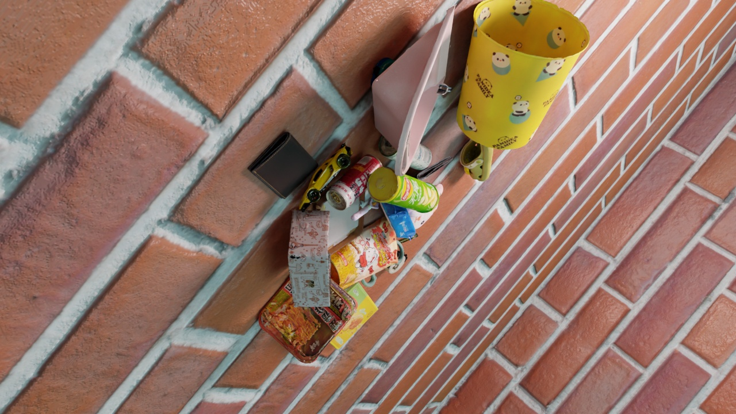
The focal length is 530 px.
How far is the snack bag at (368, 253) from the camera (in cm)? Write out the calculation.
Opposite edges: (331, 276), (396, 237)
Real span ≈ 18.2 cm
Span in pixels = √((396 - 331)² + (276 - 237)²) = 76 px
Distance from the camera = focal length · real span / span in pixels = 530 · 18.2 / 76 = 126.9 cm
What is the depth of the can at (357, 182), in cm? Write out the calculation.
Opposite edges: (330, 206), (378, 159)
Real span ≈ 13.4 cm
Span in pixels = √((378 - 330)² + (206 - 159)²) = 67 px
Distance from the camera = focal length · real span / span in pixels = 530 · 13.4 / 67 = 106.0 cm
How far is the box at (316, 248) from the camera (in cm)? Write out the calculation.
Opposite edges: (327, 204), (315, 306)
Real span ≈ 21.7 cm
Span in pixels = √((327 - 315)² + (306 - 204)²) = 103 px
Distance from the camera = focal length · real span / span in pixels = 530 · 21.7 / 103 = 111.7 cm
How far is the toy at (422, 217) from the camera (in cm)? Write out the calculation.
Opposite edges: (410, 217), (443, 188)
Real span ≈ 11.5 cm
Span in pixels = √((443 - 410)² + (217 - 188)²) = 44 px
Distance from the camera = focal length · real span / span in pixels = 530 · 11.5 / 44 = 138.5 cm
